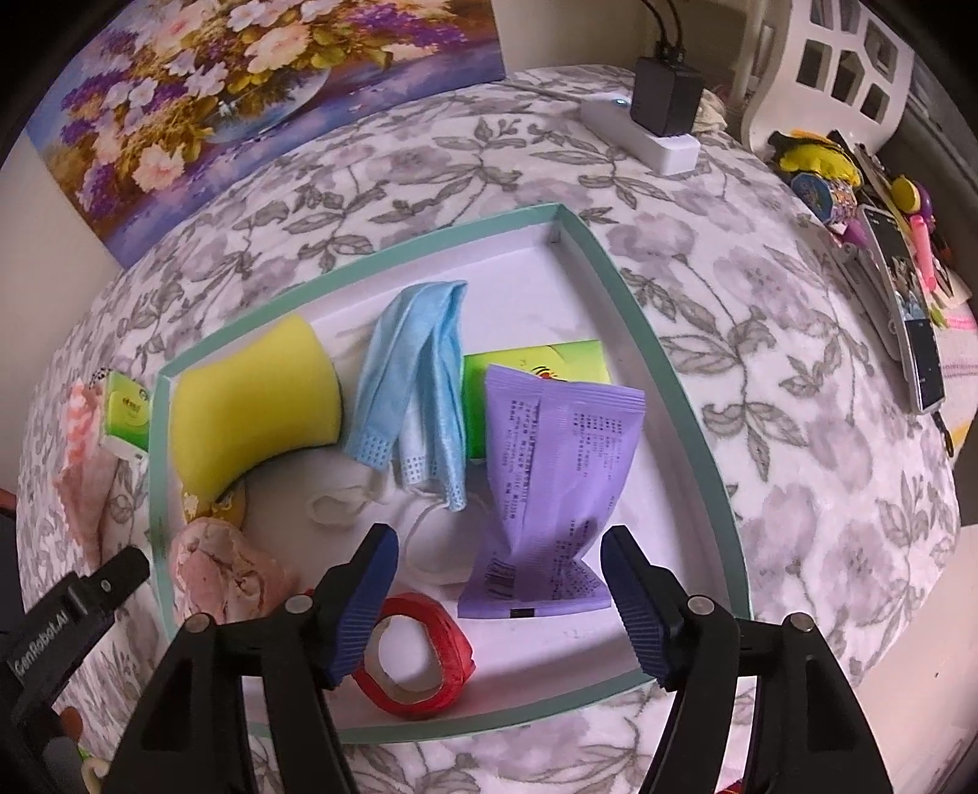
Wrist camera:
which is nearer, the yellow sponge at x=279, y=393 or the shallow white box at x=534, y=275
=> the yellow sponge
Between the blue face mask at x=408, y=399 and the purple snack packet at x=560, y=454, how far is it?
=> 5.8 cm
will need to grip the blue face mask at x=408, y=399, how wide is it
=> 4.1 cm
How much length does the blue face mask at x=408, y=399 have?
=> 8.1 cm
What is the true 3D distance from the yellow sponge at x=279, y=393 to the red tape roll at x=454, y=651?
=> 13.7 cm
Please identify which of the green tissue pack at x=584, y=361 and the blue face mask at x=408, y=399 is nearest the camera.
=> the blue face mask
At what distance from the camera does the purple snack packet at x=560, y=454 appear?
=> 13.1 cm
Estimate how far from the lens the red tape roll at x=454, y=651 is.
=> 13.2 cm
